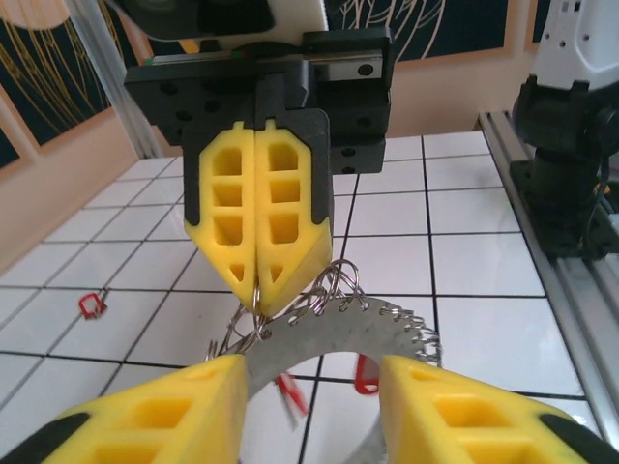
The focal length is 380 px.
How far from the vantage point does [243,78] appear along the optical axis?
5.44 inches

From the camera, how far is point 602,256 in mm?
369

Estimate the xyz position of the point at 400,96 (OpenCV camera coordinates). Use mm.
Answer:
(177, -262, 723)

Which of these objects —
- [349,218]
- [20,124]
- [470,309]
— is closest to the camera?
[470,309]

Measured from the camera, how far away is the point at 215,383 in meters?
0.076

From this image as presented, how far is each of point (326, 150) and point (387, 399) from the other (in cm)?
8.0

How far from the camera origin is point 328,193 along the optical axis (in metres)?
0.129

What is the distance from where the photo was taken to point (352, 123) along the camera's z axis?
166 millimetres

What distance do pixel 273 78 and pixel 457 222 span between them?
380 mm

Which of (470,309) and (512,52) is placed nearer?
(470,309)

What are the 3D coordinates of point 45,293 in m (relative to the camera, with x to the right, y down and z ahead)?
(-0.343, 0.078, 0.497)

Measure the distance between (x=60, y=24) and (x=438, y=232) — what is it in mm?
776

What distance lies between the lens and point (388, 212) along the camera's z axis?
50.4 centimetres

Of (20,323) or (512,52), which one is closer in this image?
(20,323)

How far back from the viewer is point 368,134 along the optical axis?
17.2 centimetres

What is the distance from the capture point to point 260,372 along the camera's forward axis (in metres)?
0.127

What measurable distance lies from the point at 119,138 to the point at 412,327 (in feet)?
2.892
